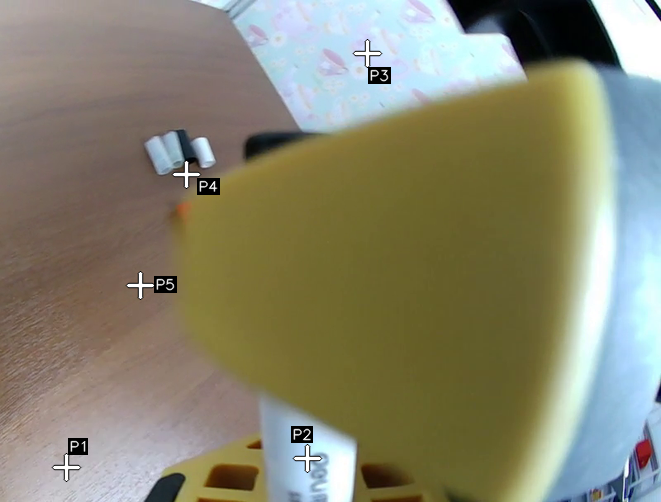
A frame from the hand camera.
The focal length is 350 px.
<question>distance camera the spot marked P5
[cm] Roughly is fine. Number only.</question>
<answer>24</answer>
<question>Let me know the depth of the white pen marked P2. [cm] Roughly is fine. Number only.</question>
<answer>5</answer>
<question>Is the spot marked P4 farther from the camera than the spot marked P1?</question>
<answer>Yes</answer>
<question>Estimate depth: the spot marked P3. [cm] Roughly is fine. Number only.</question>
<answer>55</answer>
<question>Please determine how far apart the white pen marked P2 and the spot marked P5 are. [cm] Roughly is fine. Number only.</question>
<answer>24</answer>
